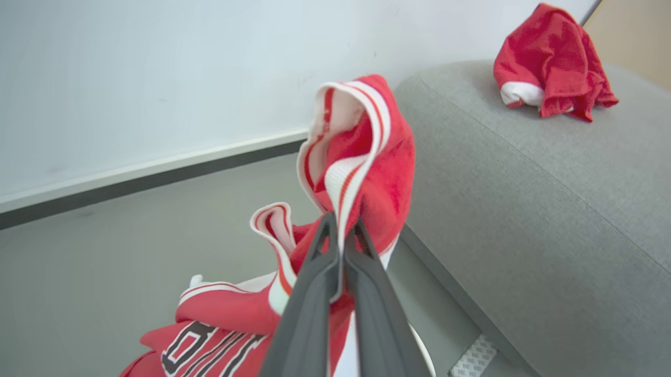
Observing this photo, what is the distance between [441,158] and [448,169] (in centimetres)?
2.2

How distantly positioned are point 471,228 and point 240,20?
1.673ft

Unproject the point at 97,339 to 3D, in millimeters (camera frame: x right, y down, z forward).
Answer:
(-361, 211, 363)

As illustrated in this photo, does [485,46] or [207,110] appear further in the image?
[485,46]

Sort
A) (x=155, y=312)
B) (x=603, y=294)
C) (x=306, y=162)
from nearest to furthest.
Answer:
(x=306, y=162)
(x=603, y=294)
(x=155, y=312)

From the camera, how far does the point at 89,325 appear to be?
371 mm

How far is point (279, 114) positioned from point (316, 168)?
21.36 inches

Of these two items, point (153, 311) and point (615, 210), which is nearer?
point (615, 210)

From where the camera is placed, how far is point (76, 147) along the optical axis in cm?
42.1

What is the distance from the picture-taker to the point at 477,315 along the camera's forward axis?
0.440 m

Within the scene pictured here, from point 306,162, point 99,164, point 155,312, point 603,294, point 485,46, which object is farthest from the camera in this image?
point 485,46

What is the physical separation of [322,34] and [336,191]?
1.799 ft

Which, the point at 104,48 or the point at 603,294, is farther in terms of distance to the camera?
the point at 104,48

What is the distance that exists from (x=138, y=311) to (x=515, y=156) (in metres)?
0.609

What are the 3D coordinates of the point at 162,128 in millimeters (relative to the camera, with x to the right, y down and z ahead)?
(-337, -137, 484)

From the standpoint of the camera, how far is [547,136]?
334 millimetres

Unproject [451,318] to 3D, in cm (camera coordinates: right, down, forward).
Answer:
(22.8, 23.6, 50.1)

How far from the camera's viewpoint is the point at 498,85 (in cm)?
36.6

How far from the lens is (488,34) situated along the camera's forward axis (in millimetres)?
820

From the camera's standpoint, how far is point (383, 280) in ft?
0.240

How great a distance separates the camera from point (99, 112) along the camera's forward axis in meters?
0.406

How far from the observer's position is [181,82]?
1.462 feet

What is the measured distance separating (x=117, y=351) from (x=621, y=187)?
2.348ft
